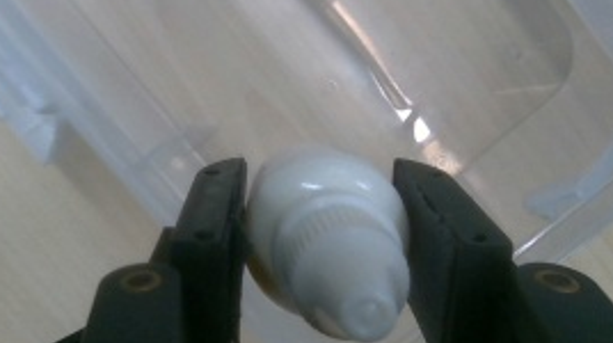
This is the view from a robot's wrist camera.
Looking at this photo, what's the depth of the small white bottle?
(1) 0.813 m
(2) 0.171 m
(3) 0.373 m
(4) 0.079 m
Answer: 4
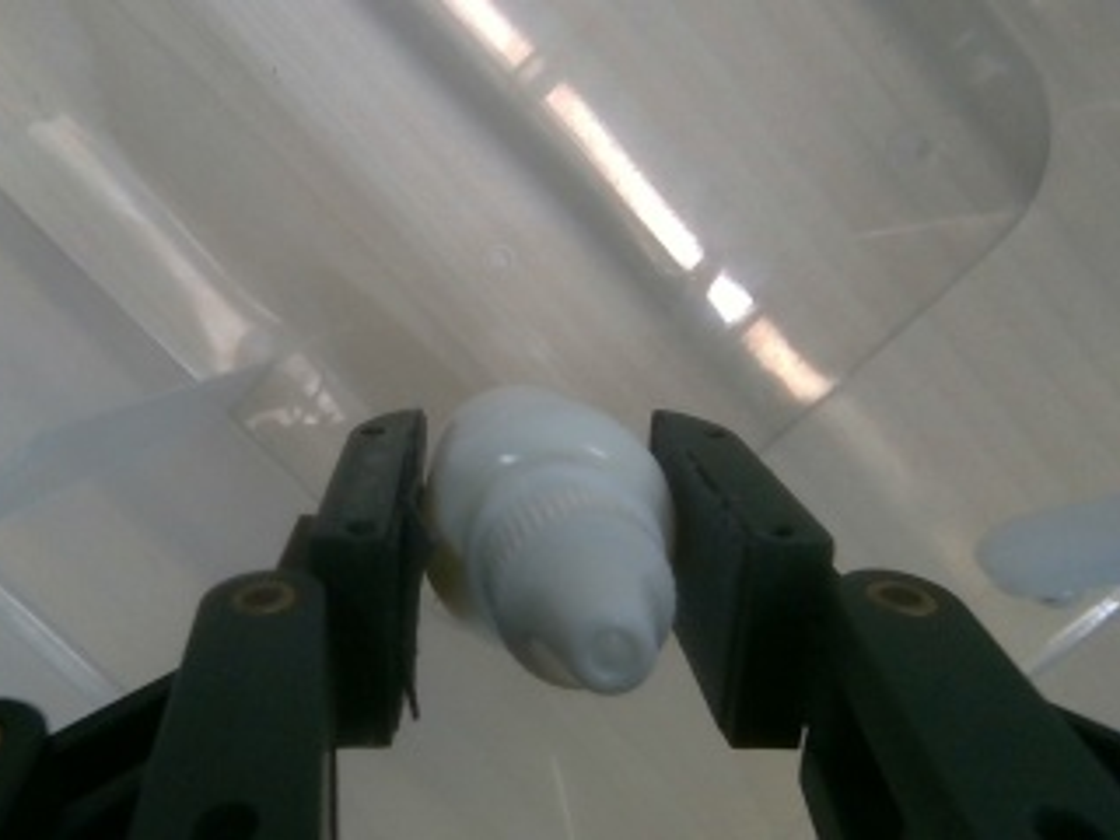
Looking at this photo, what's the depth of the small white bottle at <551, 498>?
(1) 0.019 m
(2) 0.038 m
(3) 0.079 m
Answer: 3
